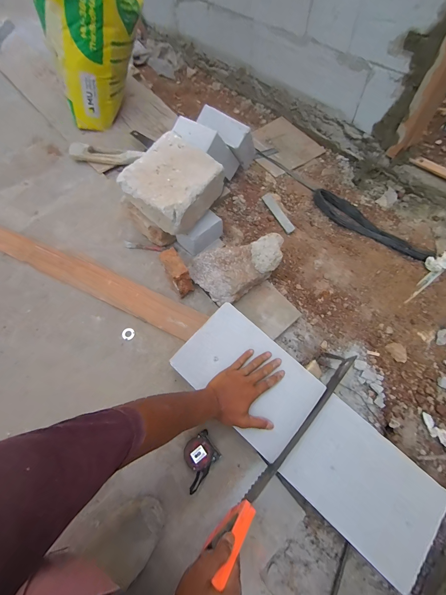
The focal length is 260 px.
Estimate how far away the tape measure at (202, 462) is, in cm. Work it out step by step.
Edge pixels: (206, 429), (190, 495)
Physical size ~ 14.5 cm
Size in pixels = sqrt((206 - 190)**2 + (495 - 429)**2) = 68 px
Depth = focal length * physical size / size in pixels = 260 * 14.5 / 68 = 55.4 cm
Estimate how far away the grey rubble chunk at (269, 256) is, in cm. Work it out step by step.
Edge pixels: (267, 234), (267, 273)
Physical size ~ 10.8 cm
Size in pixels = 273 - 234 = 39 px
Depth = focal length * physical size / size in pixels = 260 * 10.8 / 39 = 72.0 cm
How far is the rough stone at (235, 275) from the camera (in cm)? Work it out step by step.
Edge pixels: (196, 285), (251, 245)
Physical size ~ 18.6 cm
Size in pixels = sqrt((251 - 196)**2 + (285 - 245)**2) = 68 px
Depth = focal length * physical size / size in pixels = 260 * 18.6 / 68 = 71.1 cm
